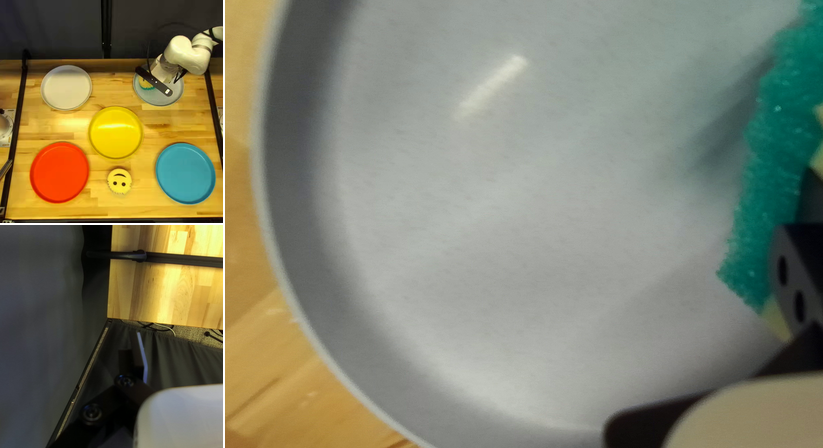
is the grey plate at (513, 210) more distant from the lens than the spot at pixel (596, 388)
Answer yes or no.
No.
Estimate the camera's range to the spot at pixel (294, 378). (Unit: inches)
Approx. 9.7 inches.
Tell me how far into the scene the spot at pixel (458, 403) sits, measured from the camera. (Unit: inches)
Approx. 9.7 inches.
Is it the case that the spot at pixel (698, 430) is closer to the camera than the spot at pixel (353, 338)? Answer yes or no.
Yes.
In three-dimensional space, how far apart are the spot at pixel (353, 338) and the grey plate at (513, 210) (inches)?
Approx. 2.5 inches.
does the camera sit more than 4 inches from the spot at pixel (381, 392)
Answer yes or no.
Yes.
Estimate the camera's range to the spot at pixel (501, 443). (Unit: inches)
Approx. 9.9 inches.
